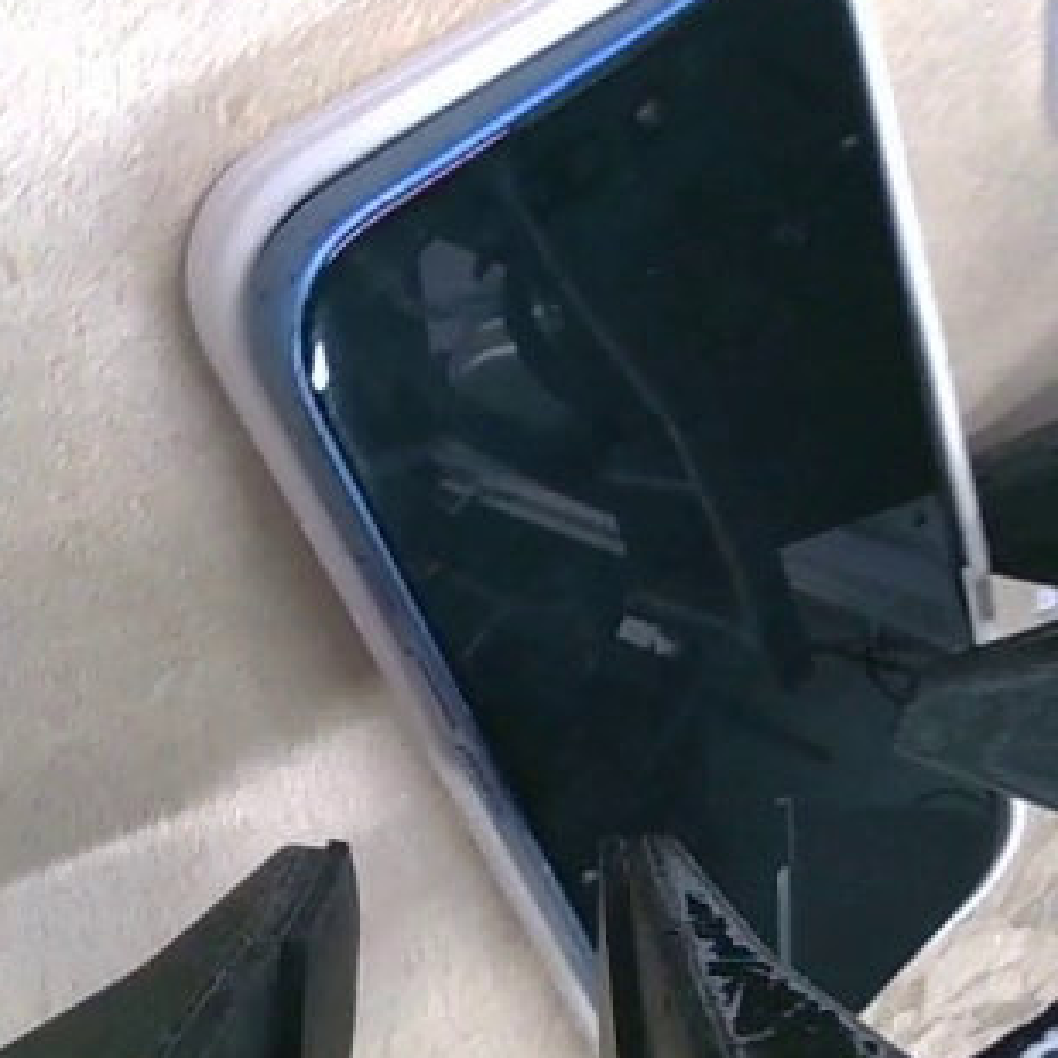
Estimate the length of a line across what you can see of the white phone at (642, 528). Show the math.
Physical size ≈ 7.3 cm
Edges: (385, 670), (943, 363)
Size in the image = √((943 - 385)² + (670 - 363)²) = 637 px
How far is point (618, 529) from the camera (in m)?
0.156
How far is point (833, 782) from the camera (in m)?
0.190
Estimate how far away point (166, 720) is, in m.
0.152
